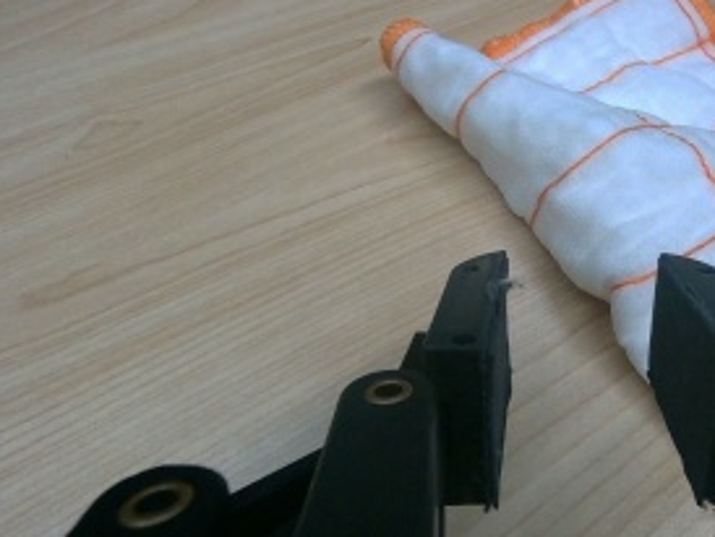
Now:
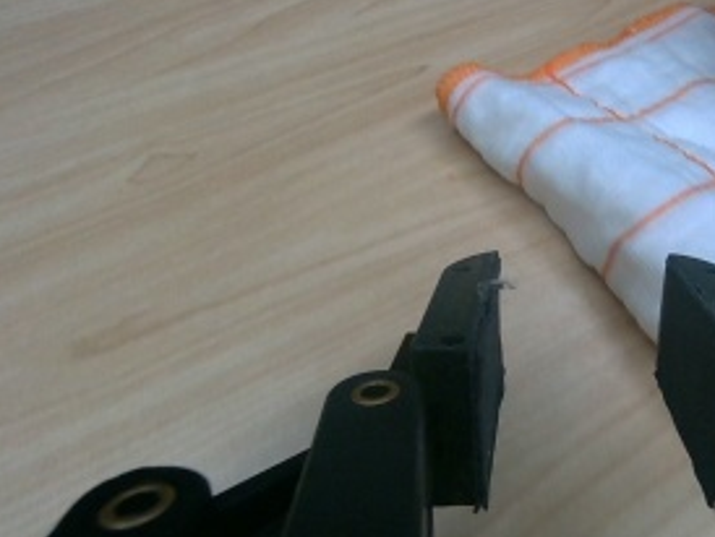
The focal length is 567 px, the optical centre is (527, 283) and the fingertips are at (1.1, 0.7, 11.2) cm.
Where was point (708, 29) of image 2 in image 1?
[650, 4]
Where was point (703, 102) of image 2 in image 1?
[635, 84]
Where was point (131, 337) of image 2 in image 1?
[78, 290]
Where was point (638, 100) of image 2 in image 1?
[573, 84]
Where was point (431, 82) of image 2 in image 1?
[375, 52]
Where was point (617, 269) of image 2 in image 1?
[542, 217]
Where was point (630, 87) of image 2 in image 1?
[565, 73]
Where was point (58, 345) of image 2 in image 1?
[6, 298]
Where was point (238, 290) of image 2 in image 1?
[183, 246]
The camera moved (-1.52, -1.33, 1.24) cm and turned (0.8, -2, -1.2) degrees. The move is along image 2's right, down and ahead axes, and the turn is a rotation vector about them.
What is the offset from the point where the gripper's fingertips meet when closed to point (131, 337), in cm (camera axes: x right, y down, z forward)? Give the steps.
Match in image 1: (78, 290)
Lens distortion: small
With the camera's turn undone = (78, 290) rotated by (-0.8, 2, 1.2) degrees = (109, 289)
Disparity in y = 289 − 337 = -48 px
Pixels from centre = 289 − 283 = 6 px
Depth = (focal length × move down − pixels from centre × move ahead) / disparity = (567 × (-1.33) − 6 × 1.24) / (-48) = (-754.11 − 7.44) / (-48) = -761.55 / (-48) = 15.9 cm
Right of the camera = (x − centre x) × depth / focal length = (131 − 527) × 15.9 / 567 = -11.1 cm
Down from the camera = (y − centre y) × depth / focal length = (337 − 283) × 15.9 / 567 = 1.5 cm
From the fingertips = (right, down, depth) − fingertips = (-11.1, 1.5, 15.9) − (1.1, 0.7, 11.2) = (-12.2, 0.8, 4.7) cm
Would the fingertips close on that exact spot? no
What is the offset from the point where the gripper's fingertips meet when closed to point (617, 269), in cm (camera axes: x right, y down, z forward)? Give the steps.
Match in image 1: (542, 217)
Lens distortion: small
With the camera's turn undone = (542, 217) rotated by (-0.8, 2, 1.2) degrees = (563, 225)
Disparity in x = 563 − 617 = -54 px
Pixels from centre = 563 − 527 = 36 px
Depth = (focal length × move right − pixels from centre × move ahead) / disparity = (567 × (-1.52) − 36 × 1.24) / (-54) = (-861.84 − 44.64) / (-54) = -906.48 / (-54) = 16.8 cm
Right of the camera = (x − centre x) × depth / focal length = (617 − 527) × 16.8 / 567 = 2.7 cm
Down from the camera = (y − centre y) × depth / focal length = (269 − 283) × 16.8 / 567 = -0.4 cm
From the fingertips = (right, down, depth) − fingertips = (2.7, -0.4, 16.8) − (1.1, 0.7, 11.2) = (1.6, -1.1, 5.6) cm
Would the fingertips close on that exact spot? no
